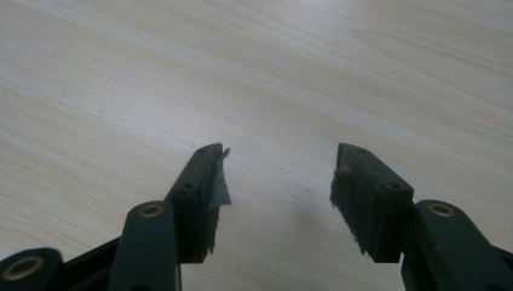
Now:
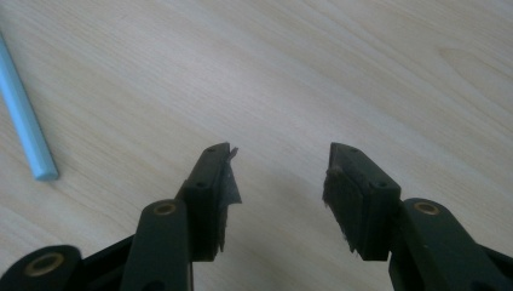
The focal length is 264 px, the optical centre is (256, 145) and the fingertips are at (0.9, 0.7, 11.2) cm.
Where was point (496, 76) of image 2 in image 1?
[409, 46]
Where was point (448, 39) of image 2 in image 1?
[358, 21]
